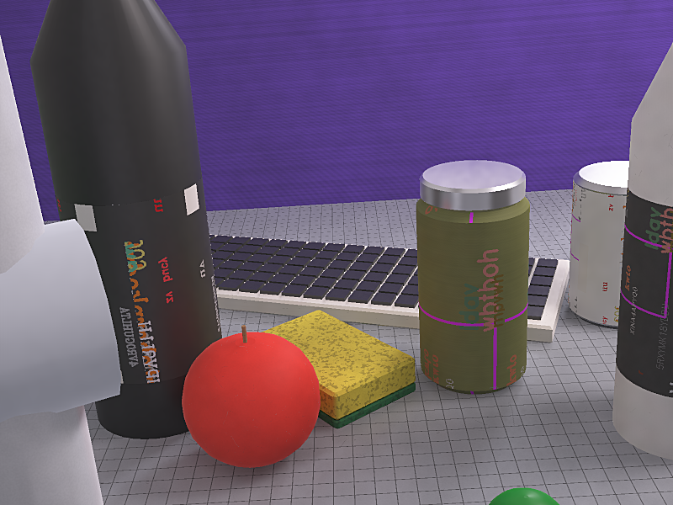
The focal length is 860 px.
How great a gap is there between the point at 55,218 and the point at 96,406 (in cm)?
48.4

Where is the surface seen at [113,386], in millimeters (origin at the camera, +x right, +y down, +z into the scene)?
(-80, 48, 311)

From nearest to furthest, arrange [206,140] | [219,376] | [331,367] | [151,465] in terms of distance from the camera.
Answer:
[219,376] → [151,465] → [331,367] → [206,140]

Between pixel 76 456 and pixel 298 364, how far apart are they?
18.6cm

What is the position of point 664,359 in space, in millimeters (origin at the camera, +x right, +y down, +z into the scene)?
(179, 59, 472)

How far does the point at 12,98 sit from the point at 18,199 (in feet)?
0.121

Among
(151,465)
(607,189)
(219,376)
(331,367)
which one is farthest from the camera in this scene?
(607,189)

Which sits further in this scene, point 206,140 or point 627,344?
point 206,140

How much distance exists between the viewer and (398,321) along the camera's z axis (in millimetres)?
660

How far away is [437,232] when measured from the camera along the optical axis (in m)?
0.531

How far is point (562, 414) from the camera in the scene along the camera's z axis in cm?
54.0

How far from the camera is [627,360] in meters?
0.495

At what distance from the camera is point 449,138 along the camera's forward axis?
96.2cm

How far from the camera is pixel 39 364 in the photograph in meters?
0.288

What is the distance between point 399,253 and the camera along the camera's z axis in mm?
759

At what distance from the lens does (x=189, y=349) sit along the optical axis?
1.746 feet

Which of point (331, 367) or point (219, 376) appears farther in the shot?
point (331, 367)

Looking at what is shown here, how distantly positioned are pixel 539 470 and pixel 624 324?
9.6 centimetres

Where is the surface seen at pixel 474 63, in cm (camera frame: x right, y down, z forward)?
(14.8, -20.4, 93.2)

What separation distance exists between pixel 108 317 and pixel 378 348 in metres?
0.308

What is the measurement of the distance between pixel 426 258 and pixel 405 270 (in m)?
0.178

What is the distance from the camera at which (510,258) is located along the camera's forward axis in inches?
20.93

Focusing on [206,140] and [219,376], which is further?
[206,140]
